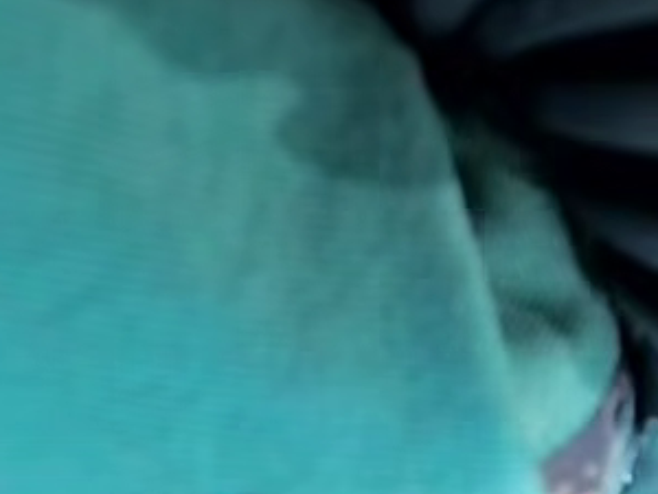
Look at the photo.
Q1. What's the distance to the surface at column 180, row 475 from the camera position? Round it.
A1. The depth is 6 centimetres.

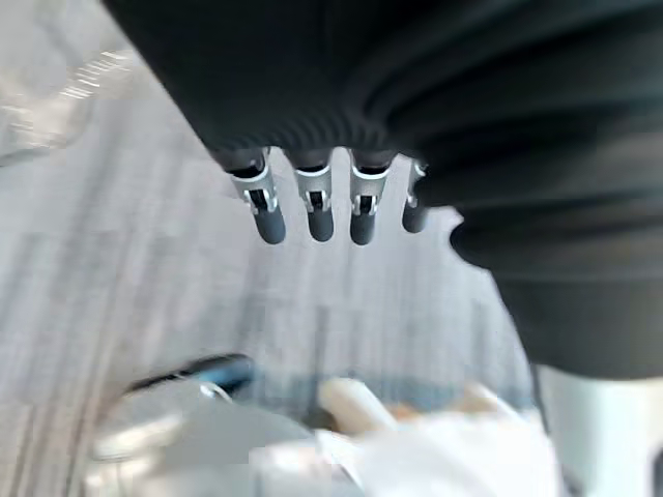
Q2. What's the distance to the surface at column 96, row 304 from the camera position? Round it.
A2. The depth is 51 centimetres.

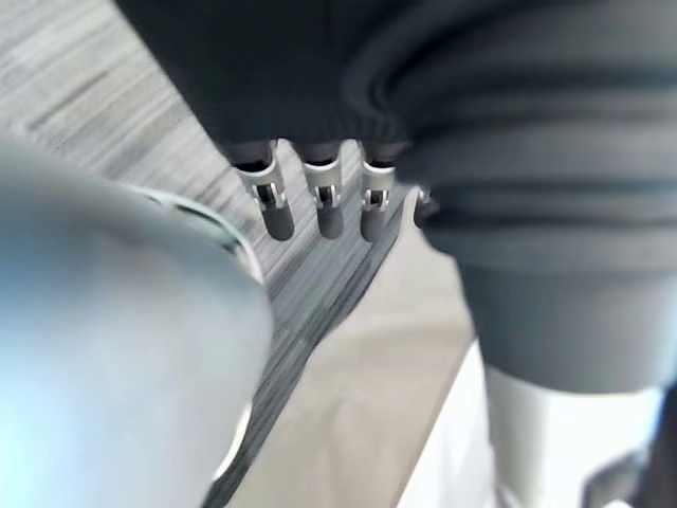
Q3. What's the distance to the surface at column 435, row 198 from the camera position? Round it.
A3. The depth is 6 centimetres.

